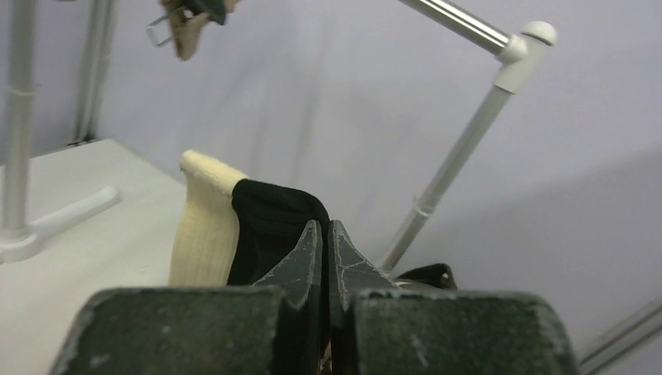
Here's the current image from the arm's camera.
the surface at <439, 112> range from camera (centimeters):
60.5
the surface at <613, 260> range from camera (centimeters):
61.4
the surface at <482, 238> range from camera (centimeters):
66.5
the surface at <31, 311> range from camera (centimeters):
44.6
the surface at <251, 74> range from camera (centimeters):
67.0
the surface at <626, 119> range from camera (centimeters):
53.3
